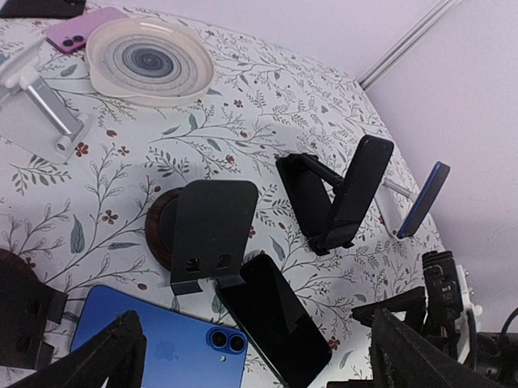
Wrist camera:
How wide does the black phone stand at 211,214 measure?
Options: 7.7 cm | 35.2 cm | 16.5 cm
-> 7.7 cm
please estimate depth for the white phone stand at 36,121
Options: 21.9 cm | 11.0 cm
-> 21.9 cm
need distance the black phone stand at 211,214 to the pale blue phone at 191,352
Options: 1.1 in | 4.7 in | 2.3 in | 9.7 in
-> 4.7 in
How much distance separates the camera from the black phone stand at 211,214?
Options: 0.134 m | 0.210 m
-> 0.210 m
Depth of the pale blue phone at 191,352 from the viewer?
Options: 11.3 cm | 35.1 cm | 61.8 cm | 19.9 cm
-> 19.9 cm
